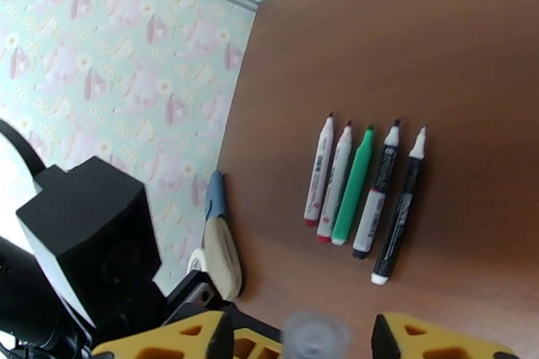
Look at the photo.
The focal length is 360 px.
Q1. Is the black marker at (385, 263) positioned less than 0.1 m from the arm's fingertips? True or false?
A1. False.

